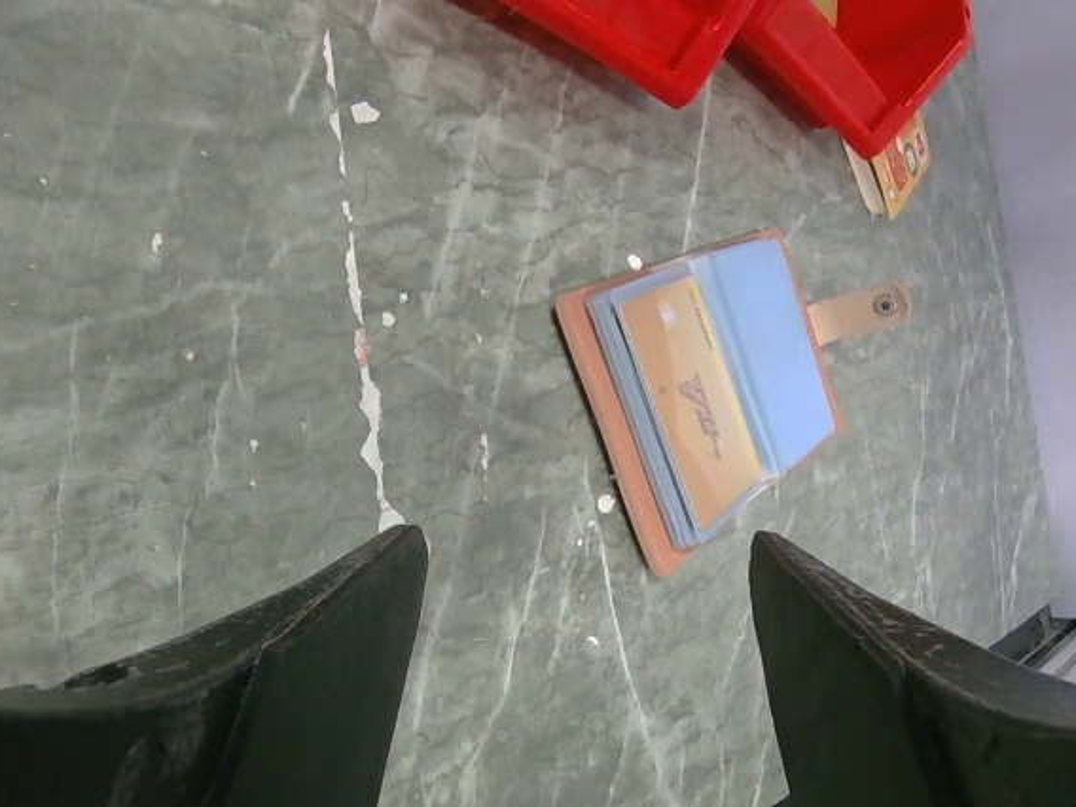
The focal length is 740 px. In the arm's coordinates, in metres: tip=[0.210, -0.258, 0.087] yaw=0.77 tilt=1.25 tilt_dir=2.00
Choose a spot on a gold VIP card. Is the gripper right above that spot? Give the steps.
Gold VIP card: at (667, 326)
Where the gripper would land: (404, 574)
Error right in the picture ≈ 0.088 m
Error up in the picture ≈ 0.093 m
Picture right, in the arm's axes = (cos(yaw), sin(yaw)) = (cos(0.77), sin(0.77)) = (0.718, 0.696)
Picture up, in the arm's axes = (-sin(yaw), cos(yaw)) = (-0.696, 0.718)
Move = error right × picture right + error up × picture up = 0.088 × (0.718, 0.696) + 0.093 × (-0.696, 0.718) = (-0.002, 0.128) m
Target = tip + move = (0.210, -0.258) + (-0.002, 0.128) = (0.208, -0.130) m
Distance to move = √((-0.002)² + 0.128²) = 0.128 m
Lined up (within 0.02 m)? 0.128 ≥ 0.02, so no
